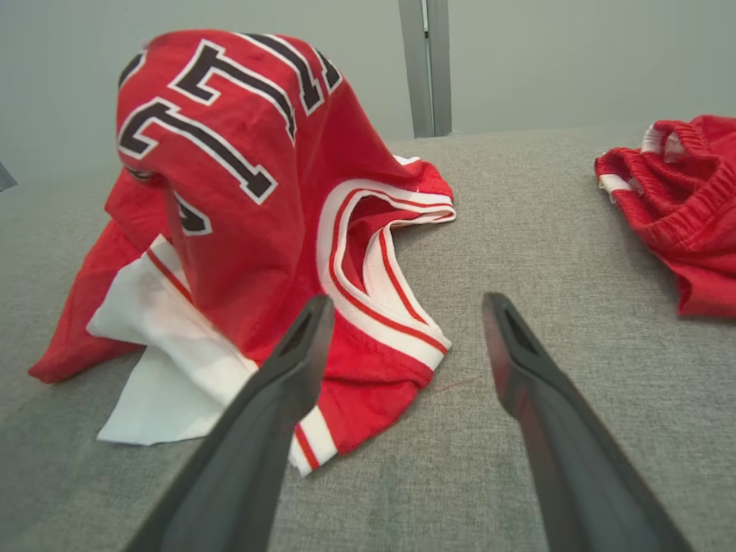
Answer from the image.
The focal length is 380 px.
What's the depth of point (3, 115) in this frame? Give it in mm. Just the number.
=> 715
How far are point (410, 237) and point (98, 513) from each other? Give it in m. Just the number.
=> 0.207
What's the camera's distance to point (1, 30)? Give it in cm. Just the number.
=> 60.5
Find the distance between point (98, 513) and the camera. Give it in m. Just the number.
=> 0.161
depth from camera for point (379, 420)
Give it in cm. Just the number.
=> 16.2
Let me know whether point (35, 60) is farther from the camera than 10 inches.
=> Yep
